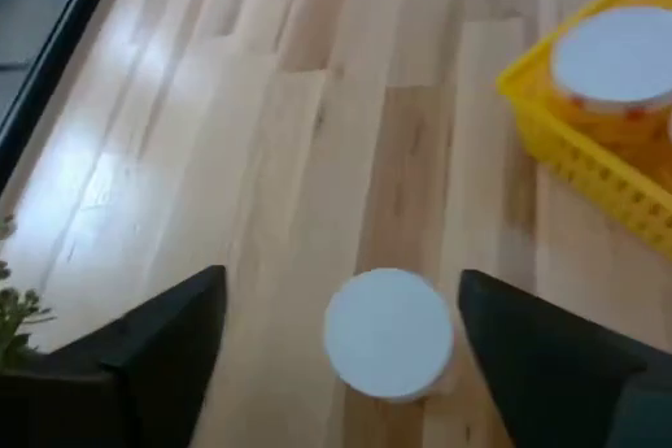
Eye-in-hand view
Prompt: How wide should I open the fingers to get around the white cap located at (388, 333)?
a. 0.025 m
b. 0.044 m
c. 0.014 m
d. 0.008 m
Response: b

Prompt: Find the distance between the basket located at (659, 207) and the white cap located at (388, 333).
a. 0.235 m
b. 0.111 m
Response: b

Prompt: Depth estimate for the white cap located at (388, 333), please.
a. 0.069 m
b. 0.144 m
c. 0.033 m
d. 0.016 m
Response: b

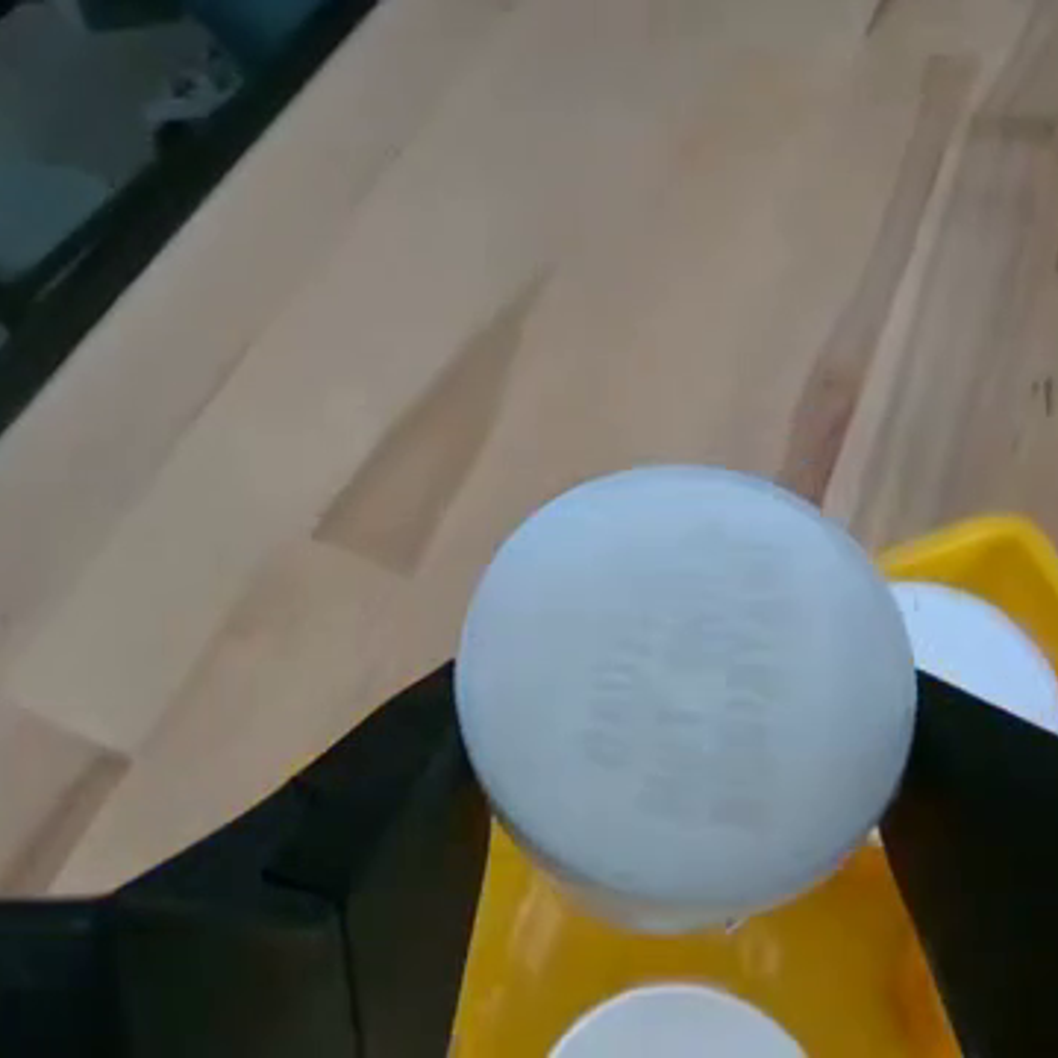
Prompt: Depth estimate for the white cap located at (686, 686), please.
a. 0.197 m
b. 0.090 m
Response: b

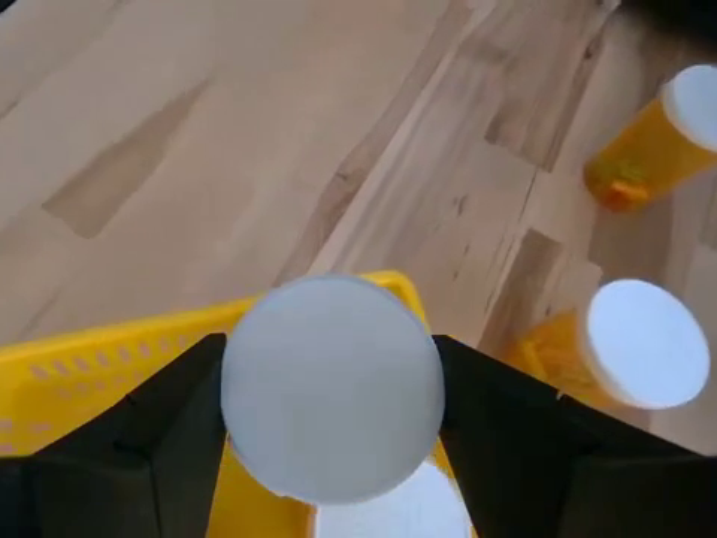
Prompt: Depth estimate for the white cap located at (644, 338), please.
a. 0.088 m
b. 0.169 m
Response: b

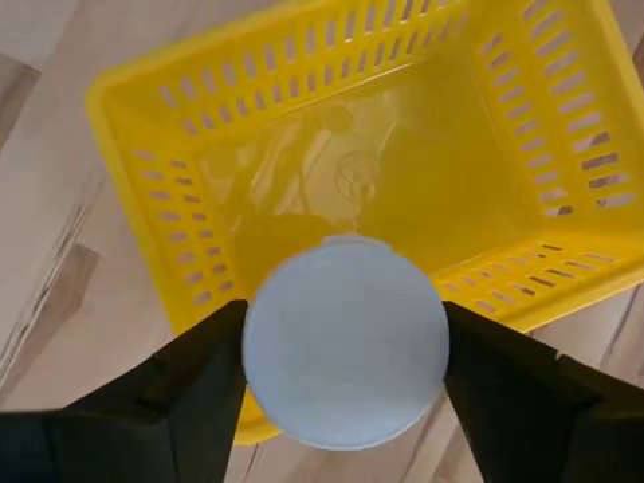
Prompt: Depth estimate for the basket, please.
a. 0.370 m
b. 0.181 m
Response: b

